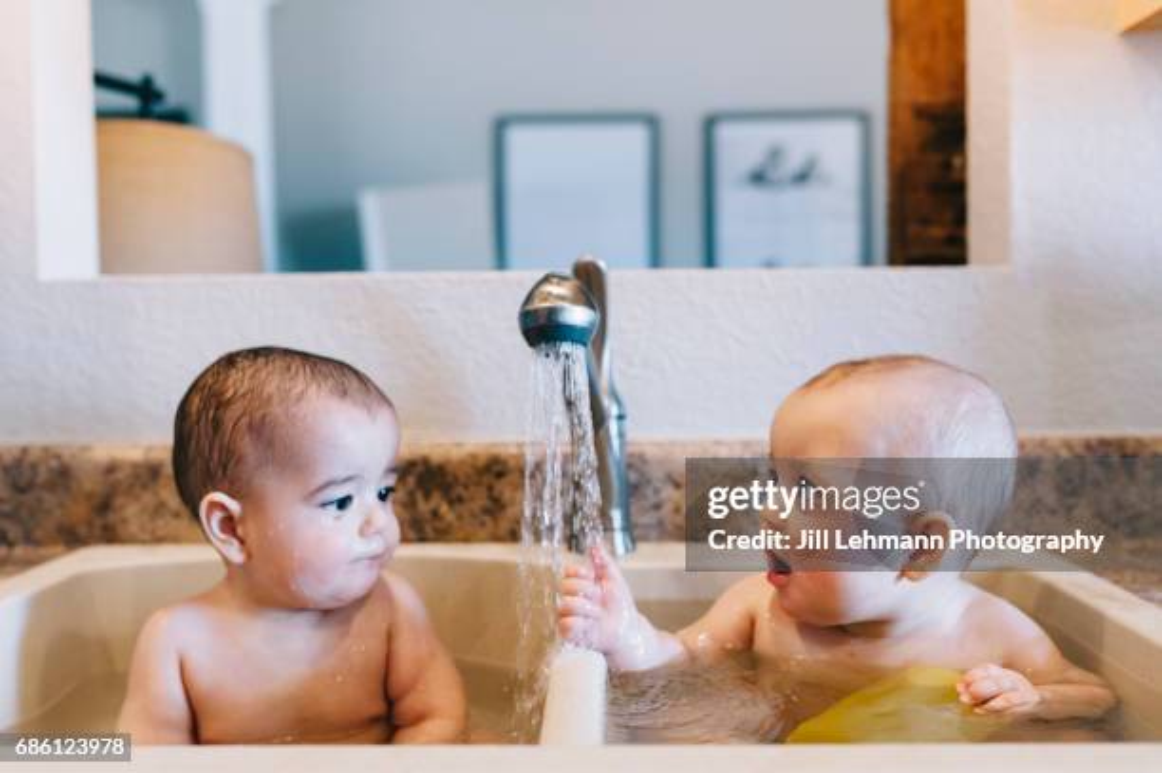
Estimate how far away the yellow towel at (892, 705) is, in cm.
62.8
